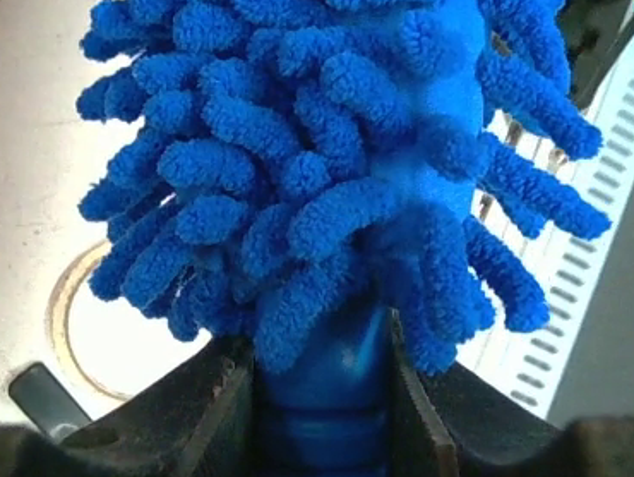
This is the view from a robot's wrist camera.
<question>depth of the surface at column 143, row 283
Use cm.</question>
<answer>11</answer>
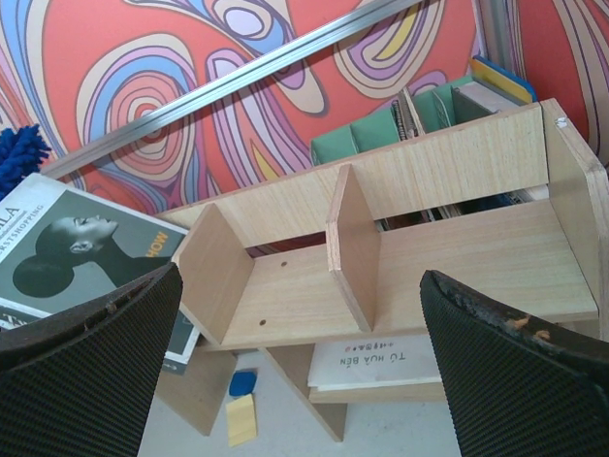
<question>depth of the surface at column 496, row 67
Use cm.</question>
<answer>57</answer>
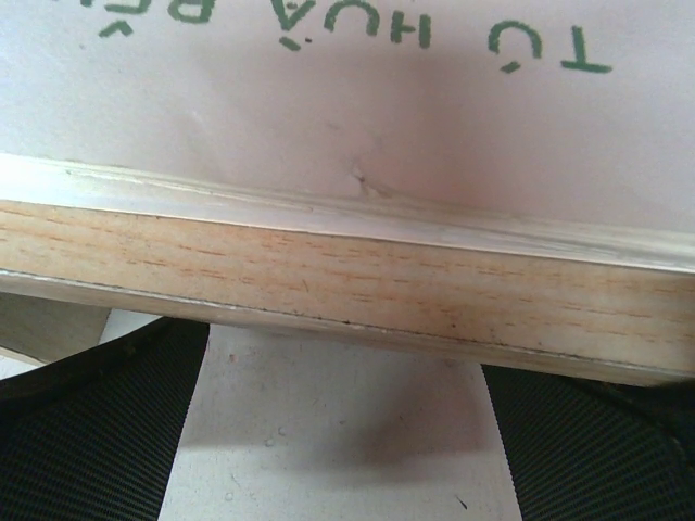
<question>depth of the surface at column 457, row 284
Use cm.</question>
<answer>7</answer>
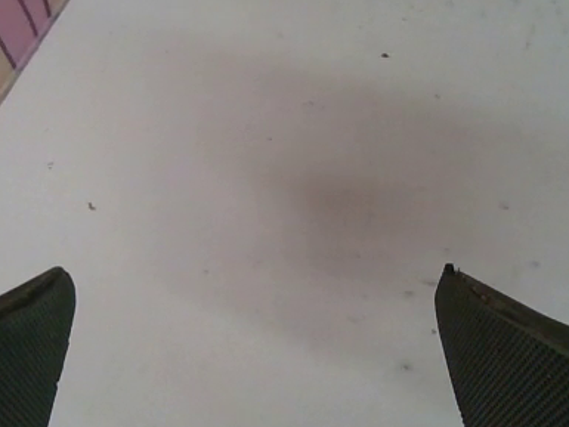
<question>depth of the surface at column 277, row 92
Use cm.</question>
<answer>31</answer>
